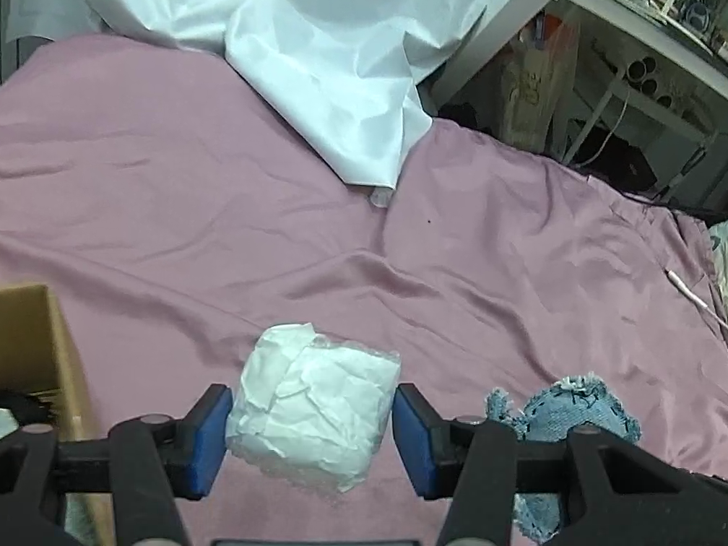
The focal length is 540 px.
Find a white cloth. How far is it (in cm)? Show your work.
Position in the image: (313, 399)
Opposite edges: (239, 384), (383, 427)
Size in the image = √((383 − 239)² + (427 − 384)²) = 150 px
True size ≈ 3.9 cm
Depth = focal length × true size ÷ size in the image = 540 × 3.9 ÷ 150 = 14.0 cm
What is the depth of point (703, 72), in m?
0.538
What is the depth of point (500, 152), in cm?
56.7
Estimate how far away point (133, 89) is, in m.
0.479
